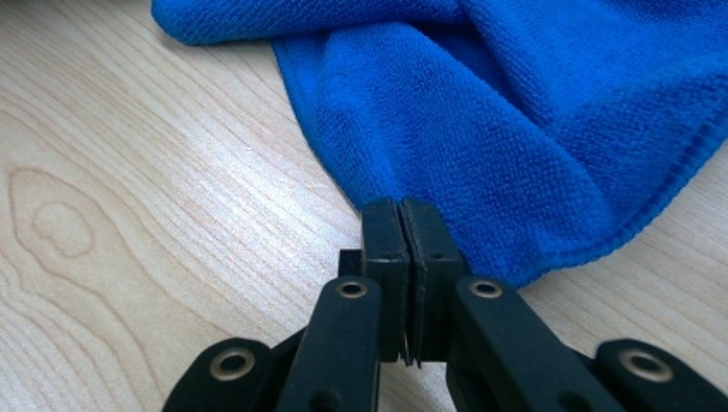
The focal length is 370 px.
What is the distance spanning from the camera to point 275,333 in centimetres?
10.2

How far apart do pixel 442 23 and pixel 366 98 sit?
54 mm

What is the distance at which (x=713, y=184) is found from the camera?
13.3 centimetres

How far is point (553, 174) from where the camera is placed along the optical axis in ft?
0.29

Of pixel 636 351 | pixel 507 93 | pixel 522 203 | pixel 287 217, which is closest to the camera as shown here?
pixel 636 351

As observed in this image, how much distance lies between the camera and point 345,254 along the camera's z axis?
0.297 ft

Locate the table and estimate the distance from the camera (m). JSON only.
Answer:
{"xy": [127, 213], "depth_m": 0.118}

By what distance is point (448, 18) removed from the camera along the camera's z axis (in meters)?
0.14

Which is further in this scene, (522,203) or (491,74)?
(491,74)

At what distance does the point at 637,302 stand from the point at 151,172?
0.16m

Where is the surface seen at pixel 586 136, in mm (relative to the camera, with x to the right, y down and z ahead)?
(55, -17, 92)

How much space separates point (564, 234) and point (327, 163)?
0.08 metres

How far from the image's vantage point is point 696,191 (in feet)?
0.43

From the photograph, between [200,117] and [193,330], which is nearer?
[193,330]

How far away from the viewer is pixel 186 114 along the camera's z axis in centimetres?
14.0

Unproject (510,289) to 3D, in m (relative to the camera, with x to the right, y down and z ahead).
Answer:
(0.028, 0.016, 0.070)

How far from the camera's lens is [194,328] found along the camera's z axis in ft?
0.33

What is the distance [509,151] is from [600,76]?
9.3 centimetres
